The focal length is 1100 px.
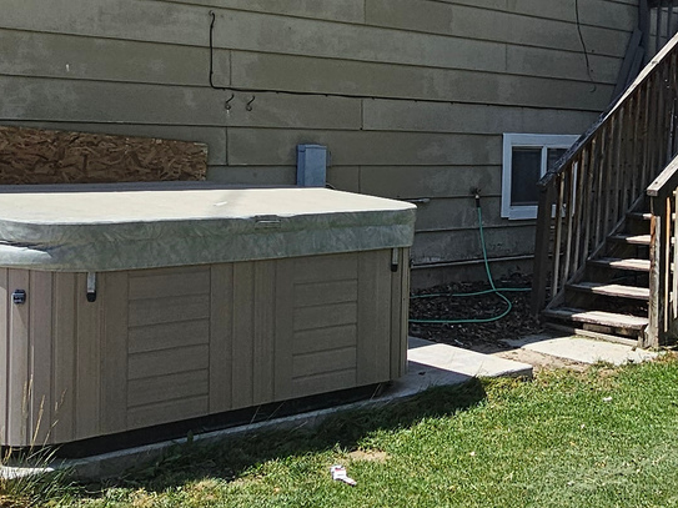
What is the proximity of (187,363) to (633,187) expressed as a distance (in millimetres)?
4690

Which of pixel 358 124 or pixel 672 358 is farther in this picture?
pixel 358 124

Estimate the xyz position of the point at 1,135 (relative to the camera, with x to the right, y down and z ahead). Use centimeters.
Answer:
(-181, -67, 654)

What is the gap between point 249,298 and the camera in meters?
5.06

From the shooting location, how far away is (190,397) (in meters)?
4.93

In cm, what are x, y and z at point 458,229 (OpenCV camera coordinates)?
(101, -21, 889)

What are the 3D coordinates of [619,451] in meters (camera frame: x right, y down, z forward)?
(1.26, 0.87, 4.79)

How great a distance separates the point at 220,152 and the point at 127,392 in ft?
9.76

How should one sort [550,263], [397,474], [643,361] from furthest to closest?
1. [550,263]
2. [643,361]
3. [397,474]

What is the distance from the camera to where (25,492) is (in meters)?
4.45

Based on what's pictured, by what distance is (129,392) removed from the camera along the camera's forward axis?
188 inches

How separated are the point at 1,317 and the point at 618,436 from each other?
2.68 m

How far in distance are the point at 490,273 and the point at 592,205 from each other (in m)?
1.22

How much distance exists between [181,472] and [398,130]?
4.27m

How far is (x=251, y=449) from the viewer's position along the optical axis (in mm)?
4992

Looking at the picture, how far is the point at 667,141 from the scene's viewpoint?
8687mm

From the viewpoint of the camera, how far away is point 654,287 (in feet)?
22.7

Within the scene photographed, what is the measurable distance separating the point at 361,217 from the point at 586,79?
5.04m

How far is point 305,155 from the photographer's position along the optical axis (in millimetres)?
7814

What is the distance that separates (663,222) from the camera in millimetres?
6949

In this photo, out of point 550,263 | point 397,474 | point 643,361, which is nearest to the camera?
point 397,474

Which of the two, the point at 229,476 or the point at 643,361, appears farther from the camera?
the point at 643,361
